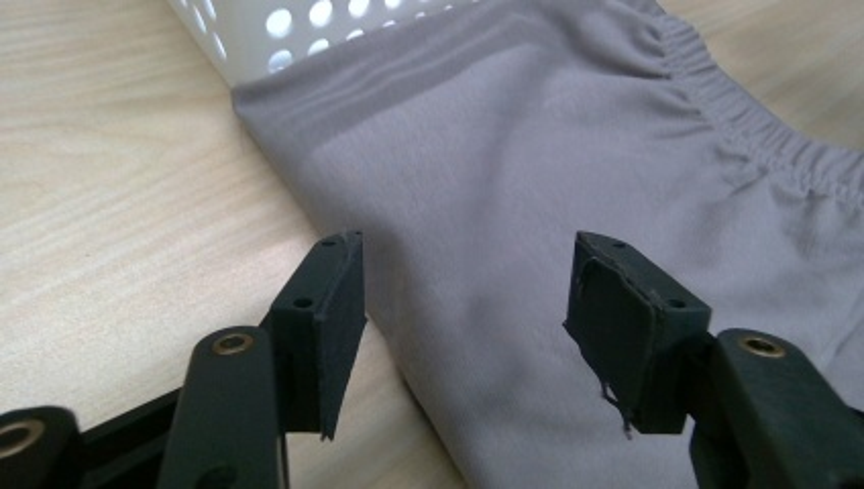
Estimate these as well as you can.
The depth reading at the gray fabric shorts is 16.6 cm.
